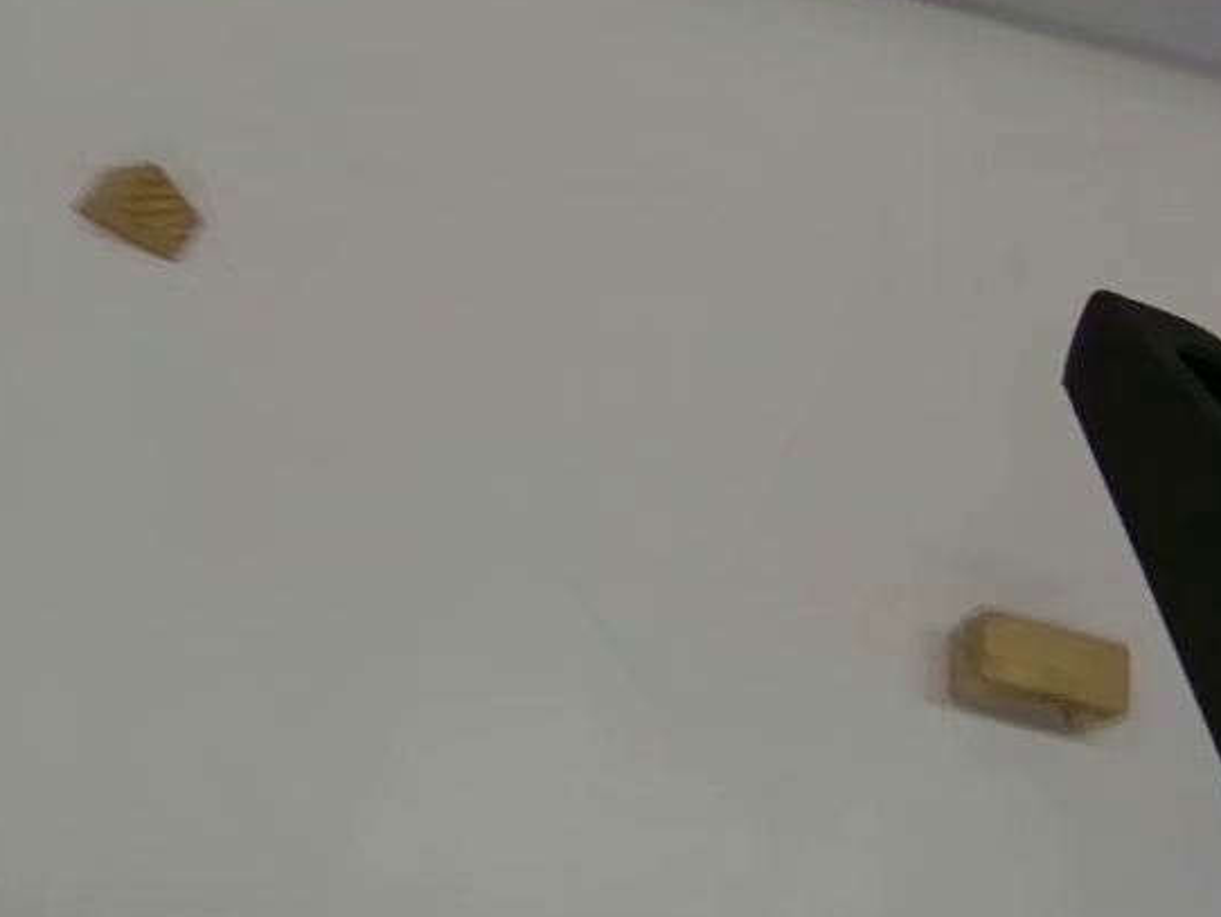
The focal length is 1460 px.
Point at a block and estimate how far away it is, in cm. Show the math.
Position in the image: (1035, 674)
Endpoints: (951, 651), (1127, 698)
Size in the image = sqrt((1127 - 951)^2 + (698 - 651)^2) = 182 px
Real size ≈ 6.8 cm
Depth = focal length * real size / size in the image = 1460 * 6.8 / 182 = 54.5 cm
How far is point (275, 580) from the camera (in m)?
0.557
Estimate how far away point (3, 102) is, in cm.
63.5
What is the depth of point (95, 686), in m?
0.527
